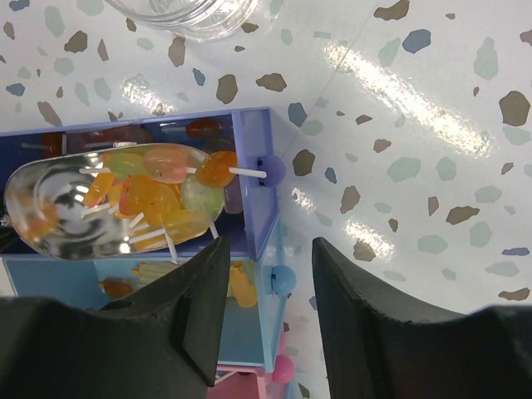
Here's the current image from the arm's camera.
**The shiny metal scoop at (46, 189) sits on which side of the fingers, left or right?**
left

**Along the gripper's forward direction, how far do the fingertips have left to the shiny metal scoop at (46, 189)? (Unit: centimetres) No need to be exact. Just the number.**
3

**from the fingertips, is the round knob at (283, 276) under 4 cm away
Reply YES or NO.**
NO

